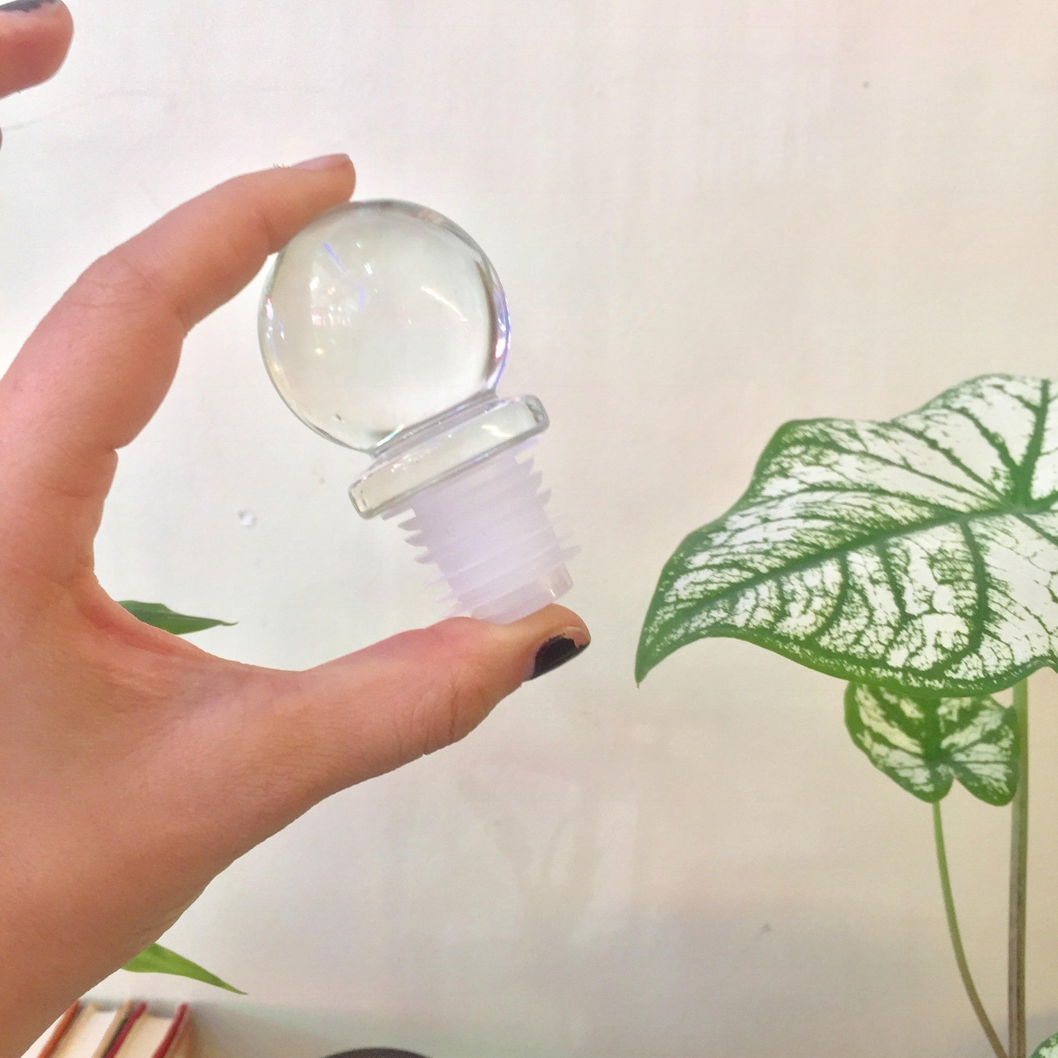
what is distance of the green leaf near <937, 741> to the camera
1: 19.4 inches
2: 9.8 inches

2: 9.8 inches

Can you tell whether the clear glass sphere near <381, 322> is broader than 4 inches?
1: Yes
2: No

2: No

Looking at this picture, how long is the green leaf near <937, 741>?
1: 1.7 inches
2: 1.1 inches

1: 1.7 inches

How far is the clear glass sphere near <381, 322> from where the picture was taken?
1: 1.6 inches
2: 3.4 inches
3: 7.0 inches
4: 0.8 inches

3: 7.0 inches

